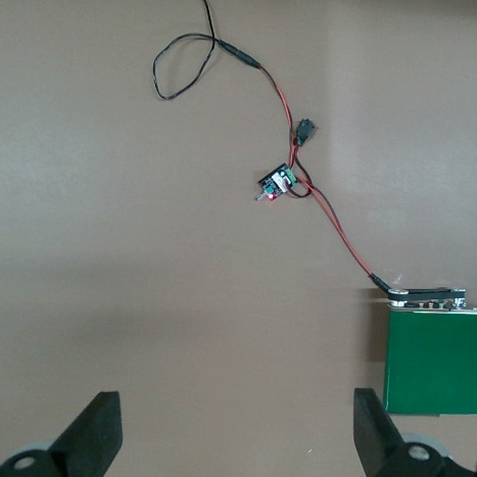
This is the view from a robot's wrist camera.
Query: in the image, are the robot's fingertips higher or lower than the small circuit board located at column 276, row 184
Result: lower
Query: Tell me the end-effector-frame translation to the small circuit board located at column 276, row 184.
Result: right: 2.7 centimetres, up: 12.1 centimetres and forward: 43.2 centimetres
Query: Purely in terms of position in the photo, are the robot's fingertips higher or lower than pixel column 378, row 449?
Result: higher
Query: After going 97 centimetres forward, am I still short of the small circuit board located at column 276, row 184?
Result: no
